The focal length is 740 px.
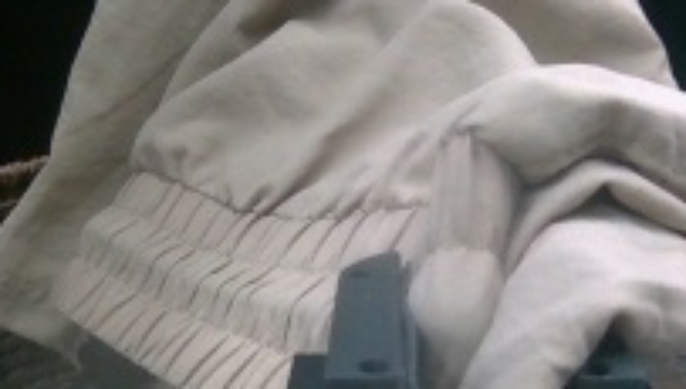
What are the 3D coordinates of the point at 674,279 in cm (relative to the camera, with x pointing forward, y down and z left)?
(8.4, 1.0, -3.9)

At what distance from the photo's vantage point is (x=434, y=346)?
0.092m

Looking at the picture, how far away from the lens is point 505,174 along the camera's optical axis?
0.328 ft

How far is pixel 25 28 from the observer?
0.997m

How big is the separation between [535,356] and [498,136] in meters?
0.034

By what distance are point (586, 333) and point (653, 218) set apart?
0.025 meters

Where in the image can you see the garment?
(488, 360)

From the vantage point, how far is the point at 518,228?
99 mm

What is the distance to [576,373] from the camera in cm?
7.6

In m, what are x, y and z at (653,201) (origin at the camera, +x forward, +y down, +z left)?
(0.094, 0.001, -0.041)

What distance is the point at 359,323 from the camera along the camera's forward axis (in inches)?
3.45

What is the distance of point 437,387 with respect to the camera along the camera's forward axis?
92 millimetres

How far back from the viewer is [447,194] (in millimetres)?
101

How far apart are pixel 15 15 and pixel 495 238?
1017 mm
